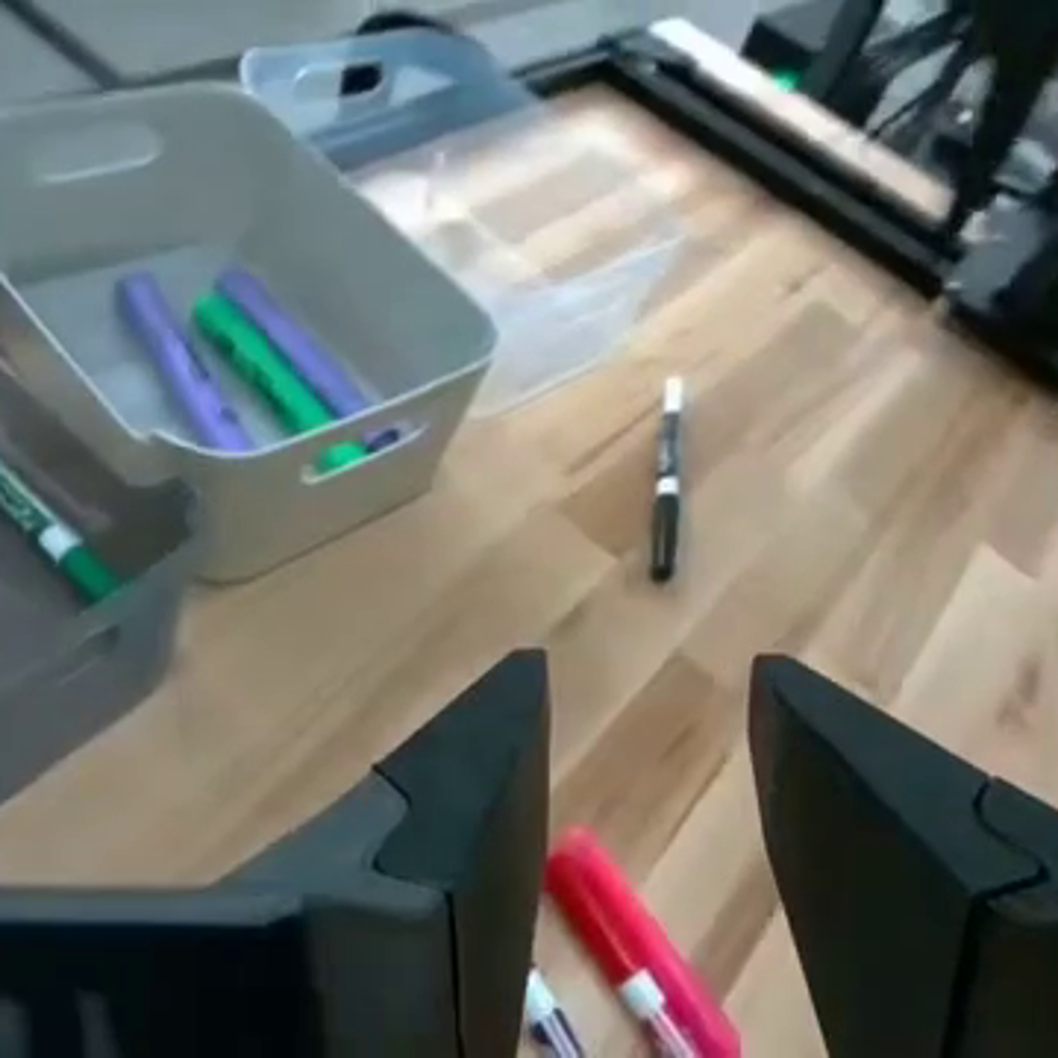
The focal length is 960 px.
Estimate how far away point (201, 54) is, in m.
2.40
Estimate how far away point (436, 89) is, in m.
0.56
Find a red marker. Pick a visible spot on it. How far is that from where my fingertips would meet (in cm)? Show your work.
Where the fingertips would meet: pixel (667, 703), depth ≈ 11.0 cm
Red marker: pixel (618, 941), depth ≈ 31.1 cm
Forward = object depth − fingertip depth = 31.1 − 11.0 = 20.1 cm
Right of the fingertips ≈ 0.3 cm
Down from the fingertips ≈ 11.4 cm
Straight-line distance = √(forward² + right² + down²) = √(20.1² + 0.3² + 11.4²) = 23.1 cm
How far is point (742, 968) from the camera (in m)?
0.33
